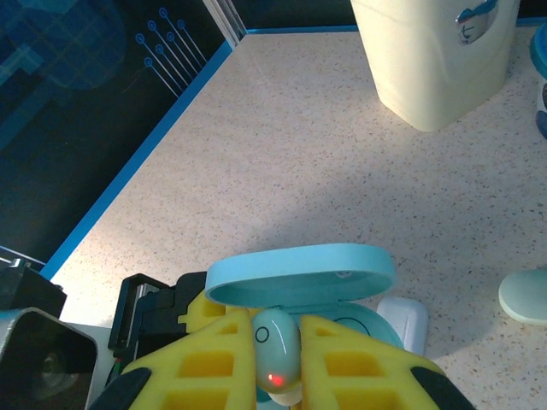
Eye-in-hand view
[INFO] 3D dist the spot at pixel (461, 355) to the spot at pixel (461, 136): 24.1 cm.
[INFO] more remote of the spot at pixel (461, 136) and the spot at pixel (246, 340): The spot at pixel (461, 136).
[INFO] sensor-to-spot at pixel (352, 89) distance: 50.3 cm.
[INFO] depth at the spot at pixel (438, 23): 29.0 cm.
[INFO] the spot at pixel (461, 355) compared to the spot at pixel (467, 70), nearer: The spot at pixel (461, 355).
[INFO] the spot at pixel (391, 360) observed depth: 6.5 cm.
